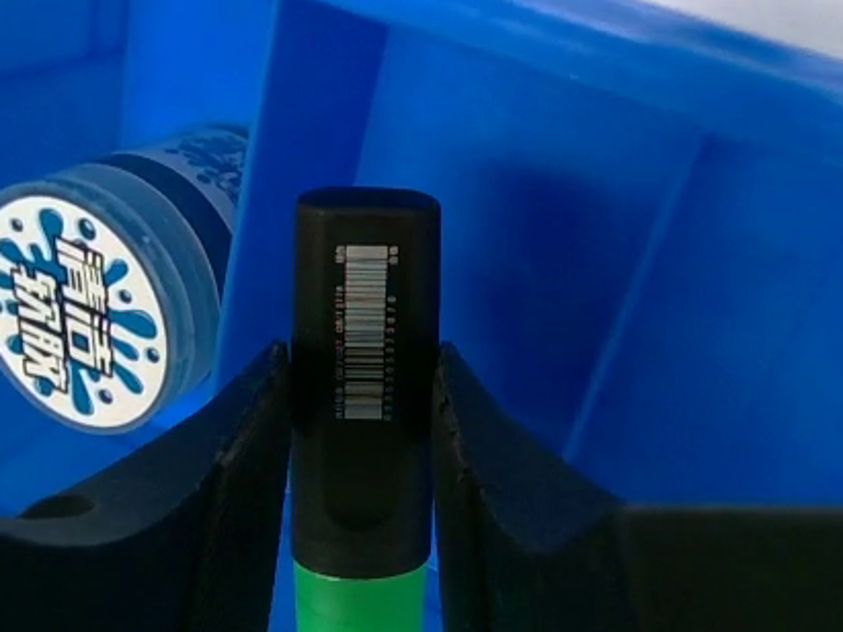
What's the approach-axis offset to the blue tray @ column 751, row 269 from the fingertips in mm? No need to be exact. Just the number.
41

The blue tray @ column 751, row 269, left of the hand or right of it?
right

